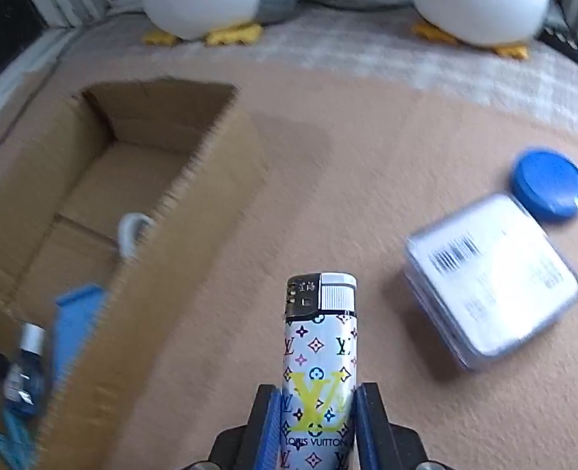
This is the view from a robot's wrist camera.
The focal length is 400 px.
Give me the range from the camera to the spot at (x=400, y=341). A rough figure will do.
18 cm.
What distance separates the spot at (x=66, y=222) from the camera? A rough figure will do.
28 cm.
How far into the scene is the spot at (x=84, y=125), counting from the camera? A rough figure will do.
29 cm.
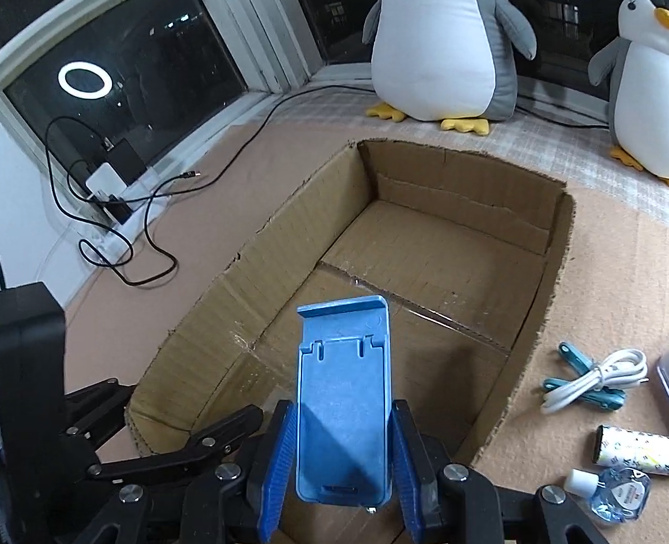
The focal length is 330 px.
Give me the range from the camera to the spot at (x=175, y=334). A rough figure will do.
18 cm.
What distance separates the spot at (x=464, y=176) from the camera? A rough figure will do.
21 cm.
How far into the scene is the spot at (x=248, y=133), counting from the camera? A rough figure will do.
49 cm.
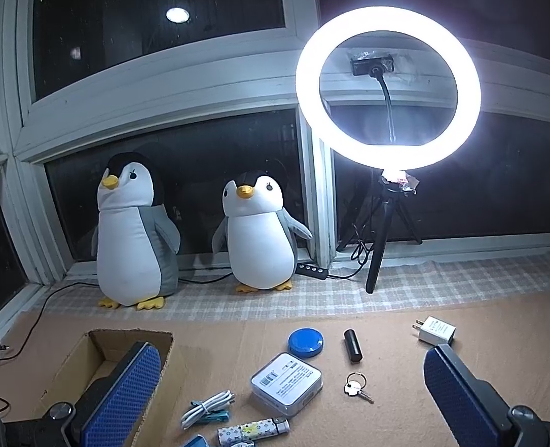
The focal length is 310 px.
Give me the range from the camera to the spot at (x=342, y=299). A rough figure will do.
52 cm.
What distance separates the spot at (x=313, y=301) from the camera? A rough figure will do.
52 cm.
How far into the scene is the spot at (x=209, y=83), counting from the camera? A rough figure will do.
50 cm.
